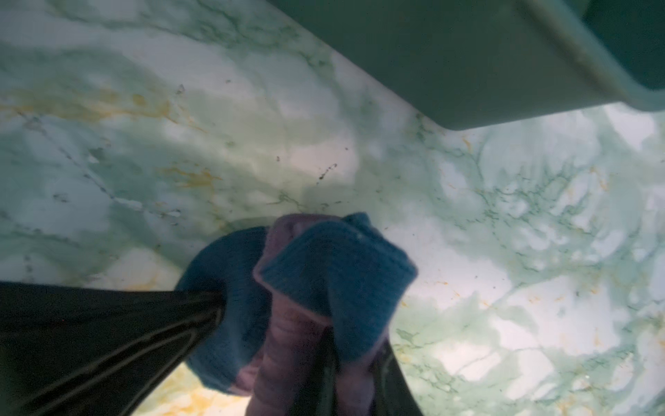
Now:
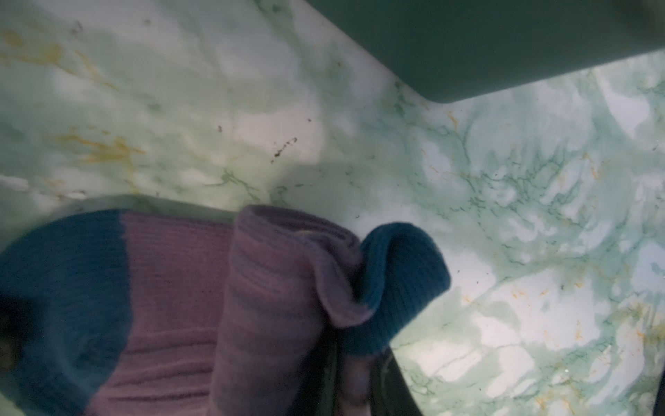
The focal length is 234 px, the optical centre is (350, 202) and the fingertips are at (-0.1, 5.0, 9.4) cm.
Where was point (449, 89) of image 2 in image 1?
[463, 121]
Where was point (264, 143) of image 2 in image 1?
[311, 169]
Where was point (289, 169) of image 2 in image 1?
[330, 189]
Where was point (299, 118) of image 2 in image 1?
[339, 147]
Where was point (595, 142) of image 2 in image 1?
[601, 157]
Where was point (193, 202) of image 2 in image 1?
[257, 217]
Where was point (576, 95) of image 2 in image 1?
[580, 116]
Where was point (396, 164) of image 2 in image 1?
[418, 183]
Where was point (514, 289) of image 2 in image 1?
[529, 294]
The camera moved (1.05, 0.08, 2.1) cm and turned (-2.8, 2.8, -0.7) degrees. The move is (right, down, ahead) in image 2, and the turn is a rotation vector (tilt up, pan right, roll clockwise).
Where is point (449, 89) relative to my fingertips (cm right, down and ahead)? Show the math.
In image 1: (463, 121)
Lens distortion: small
With the camera's turn undone = (463, 121) rotated by (2.8, -2.8, 0.7) degrees = (452, 111)
Parallax in y = 111 - 89 = 22 px
Pixels from centre = 111 - 202 = -91 px
Depth = (focal length * move down - pixels from centre * move ahead) / parallax = (234 * 0.08 - (-91) * 2.1) / 22 = (18.72 - (-191.1)) / 22 = 209.82 / 22 = 9.5 cm
Right of the camera ≈ 4.0 cm
Down from the camera ≈ -4.3 cm
Offset = (right, down, depth) - fingertips = (4.0, -4.3, 9.5) - (-0.1, 5.0, 9.4) = (4.1, -9.3, 0.1) cm
Between the fingers? no
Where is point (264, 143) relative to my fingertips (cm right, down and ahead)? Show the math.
In image 1: (311, 169)
Lens distortion: small
With the camera's turn undone = (311, 169) rotated by (2.8, -2.8, 0.7) degrees = (299, 156)
Parallax in x = 299 - 264 = 35 px
Pixels from centre = 299 - 350 = -51 px
Depth = (focal length * move right - pixels from centre * move ahead) / parallax = (234 * 1.05 - (-51) * 2.1) / 35 = (245.7 - (-107.1)) / 35 = 352.8 / 35 = 10.1 cm
Right of the camera ≈ -3.8 cm
Down from the camera ≈ -2.4 cm
Offset = (right, down, depth) - fingertips = (-3.8, -2.4, 10.1) - (-0.1, 5.0, 9.4) = (-3.7, -7.4, 0.7) cm
Between the fingers? no
